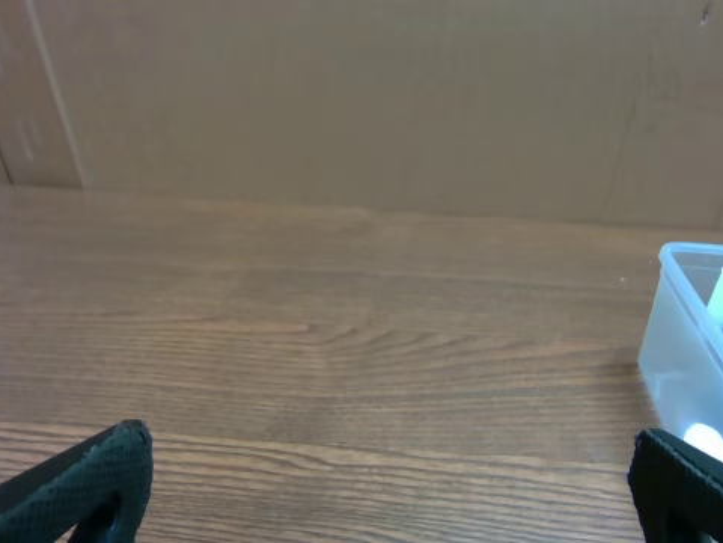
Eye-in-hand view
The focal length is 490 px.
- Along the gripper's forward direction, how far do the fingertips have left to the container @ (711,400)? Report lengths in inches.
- roughly 5.0 inches
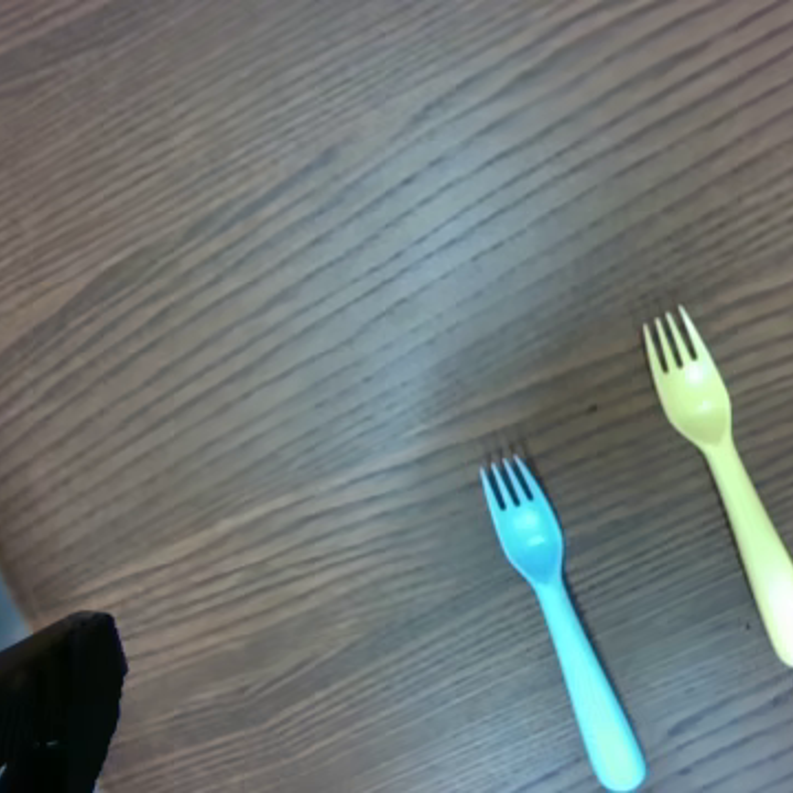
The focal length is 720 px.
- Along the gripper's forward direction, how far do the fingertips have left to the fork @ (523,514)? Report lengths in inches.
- roughly 6.9 inches
